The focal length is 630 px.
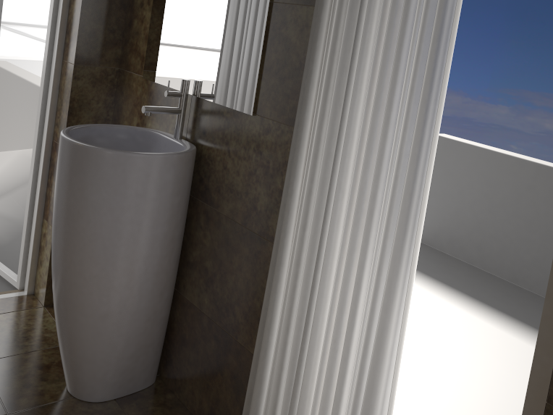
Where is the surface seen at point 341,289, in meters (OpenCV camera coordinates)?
(0.16, 0.20, 1.65)

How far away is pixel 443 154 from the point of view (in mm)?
4488

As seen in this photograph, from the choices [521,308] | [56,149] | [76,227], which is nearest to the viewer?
[76,227]

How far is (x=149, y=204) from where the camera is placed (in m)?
2.02

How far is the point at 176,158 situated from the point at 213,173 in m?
0.17

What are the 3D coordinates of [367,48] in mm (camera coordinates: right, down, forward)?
(230, -399, 1538)

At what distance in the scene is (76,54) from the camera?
257 centimetres

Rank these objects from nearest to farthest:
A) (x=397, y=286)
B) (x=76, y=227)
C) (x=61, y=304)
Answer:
(x=397, y=286) → (x=76, y=227) → (x=61, y=304)

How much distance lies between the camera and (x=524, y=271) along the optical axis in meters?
4.10

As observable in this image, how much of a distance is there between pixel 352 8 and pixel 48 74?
1683 mm

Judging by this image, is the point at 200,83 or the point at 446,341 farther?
the point at 446,341

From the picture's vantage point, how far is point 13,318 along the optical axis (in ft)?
8.99

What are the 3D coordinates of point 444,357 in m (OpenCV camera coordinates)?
(0.78, 0.68, 3.07)

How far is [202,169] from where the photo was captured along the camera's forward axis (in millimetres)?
2213

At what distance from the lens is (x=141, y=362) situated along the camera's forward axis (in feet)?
7.60

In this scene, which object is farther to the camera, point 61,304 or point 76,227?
point 61,304

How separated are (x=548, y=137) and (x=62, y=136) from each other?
14.6 meters

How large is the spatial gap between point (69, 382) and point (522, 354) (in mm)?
2123

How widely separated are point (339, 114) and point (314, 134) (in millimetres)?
100

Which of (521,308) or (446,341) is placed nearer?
(446,341)

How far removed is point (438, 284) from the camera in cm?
395

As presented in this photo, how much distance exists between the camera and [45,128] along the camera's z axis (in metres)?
2.76

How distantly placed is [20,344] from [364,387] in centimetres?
152
